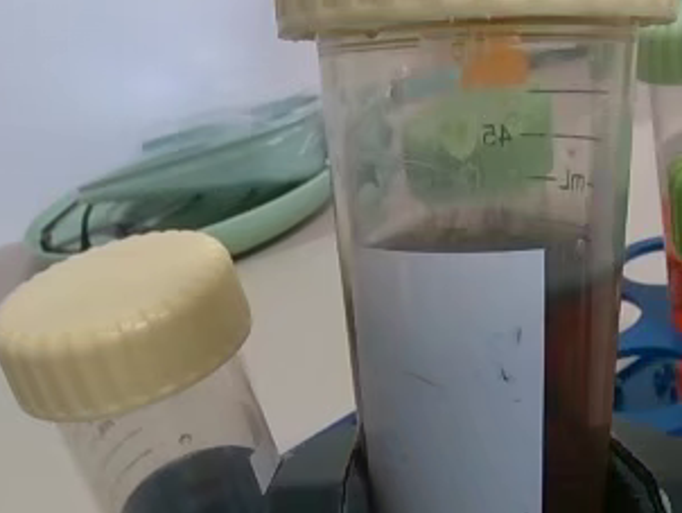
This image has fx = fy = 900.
Estimate the camera's range to pixel (362, 89). Roughly is fine. ~7 centimetres.
Quick one: depth of pixel (348, 1)? Roughly is fine. ~7 centimetres.
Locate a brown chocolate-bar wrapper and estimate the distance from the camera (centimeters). Not in view.
Find a cream-capped maroon tube and give the pixel. (468, 394)
